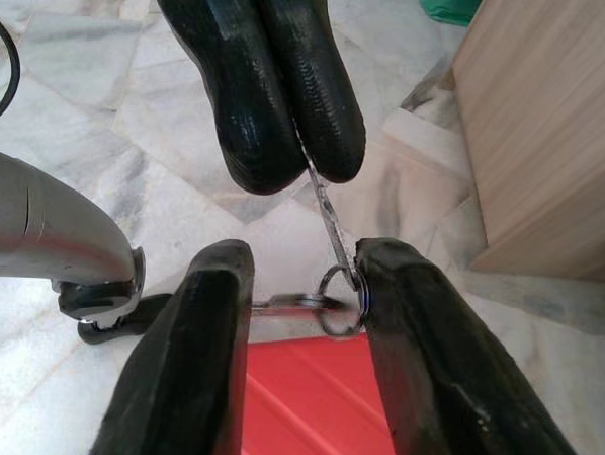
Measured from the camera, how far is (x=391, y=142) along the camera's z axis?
1.02m

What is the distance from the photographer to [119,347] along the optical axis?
0.73 meters

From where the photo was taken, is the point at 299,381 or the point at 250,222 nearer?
the point at 299,381

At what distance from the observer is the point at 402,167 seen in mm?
995

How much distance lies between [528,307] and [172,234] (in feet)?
2.56

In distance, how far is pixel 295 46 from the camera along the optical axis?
84 mm

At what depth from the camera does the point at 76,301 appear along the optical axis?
452 mm

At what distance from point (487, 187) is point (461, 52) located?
1.261 feet

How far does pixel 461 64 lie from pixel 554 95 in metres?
0.39

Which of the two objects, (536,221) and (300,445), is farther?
(536,221)

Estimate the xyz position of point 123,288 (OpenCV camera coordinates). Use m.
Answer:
(-0.210, 0.072, 0.476)

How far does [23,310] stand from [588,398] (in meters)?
1.12

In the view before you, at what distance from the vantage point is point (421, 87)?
1118mm

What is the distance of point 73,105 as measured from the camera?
973mm

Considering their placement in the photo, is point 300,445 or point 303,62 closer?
point 303,62

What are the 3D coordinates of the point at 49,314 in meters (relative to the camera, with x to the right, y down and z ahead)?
(-0.469, 0.161, 0.743)

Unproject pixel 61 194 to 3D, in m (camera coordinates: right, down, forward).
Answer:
(-0.214, -0.030, 0.356)

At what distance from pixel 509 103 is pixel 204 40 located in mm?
862

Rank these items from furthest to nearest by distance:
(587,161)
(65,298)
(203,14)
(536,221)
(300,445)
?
1. (536,221)
2. (587,161)
3. (65,298)
4. (300,445)
5. (203,14)

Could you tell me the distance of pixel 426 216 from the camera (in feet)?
3.10

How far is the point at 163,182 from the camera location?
90.2cm

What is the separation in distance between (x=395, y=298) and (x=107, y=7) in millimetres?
1373

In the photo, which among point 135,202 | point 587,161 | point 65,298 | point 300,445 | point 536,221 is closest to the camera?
point 300,445
